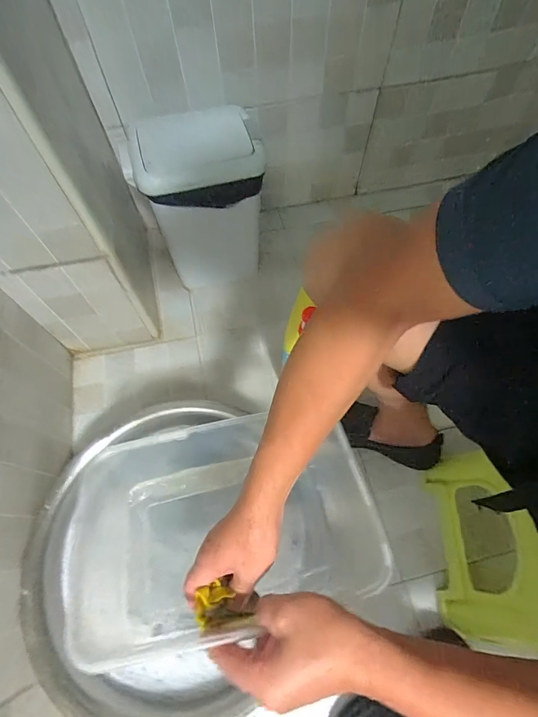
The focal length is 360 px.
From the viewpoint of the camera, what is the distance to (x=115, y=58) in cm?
68.5

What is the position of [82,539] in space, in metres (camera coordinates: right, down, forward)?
(-0.276, 0.268, 0.529)

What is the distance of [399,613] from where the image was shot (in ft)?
2.061

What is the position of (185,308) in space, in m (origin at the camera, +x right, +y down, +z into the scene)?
(-0.219, -0.132, 0.933)

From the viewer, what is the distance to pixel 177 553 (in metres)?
0.582

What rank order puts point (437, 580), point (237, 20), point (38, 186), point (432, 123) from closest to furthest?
point (38, 186)
point (437, 580)
point (237, 20)
point (432, 123)

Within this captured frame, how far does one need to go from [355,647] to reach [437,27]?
1.033 meters

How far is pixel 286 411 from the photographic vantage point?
0.330 meters

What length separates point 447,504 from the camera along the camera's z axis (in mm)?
659

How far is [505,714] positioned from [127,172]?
0.865 meters

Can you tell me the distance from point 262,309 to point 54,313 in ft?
1.538

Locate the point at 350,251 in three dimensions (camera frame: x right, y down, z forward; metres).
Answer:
(0.229, -0.302, 1.005)

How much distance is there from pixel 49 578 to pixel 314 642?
1.559 ft

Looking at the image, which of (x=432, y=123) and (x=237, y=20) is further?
(x=432, y=123)

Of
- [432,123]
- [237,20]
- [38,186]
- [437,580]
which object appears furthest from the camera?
[432,123]

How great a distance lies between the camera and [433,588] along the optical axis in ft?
2.118

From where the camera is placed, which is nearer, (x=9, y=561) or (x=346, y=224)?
(x=9, y=561)

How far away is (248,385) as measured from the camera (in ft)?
2.679

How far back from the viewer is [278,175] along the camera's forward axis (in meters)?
0.952

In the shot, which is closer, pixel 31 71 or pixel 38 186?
pixel 38 186

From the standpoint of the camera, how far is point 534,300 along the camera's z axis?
9.55 inches

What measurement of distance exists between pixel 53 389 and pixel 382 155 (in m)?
1.014

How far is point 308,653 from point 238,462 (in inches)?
10.38
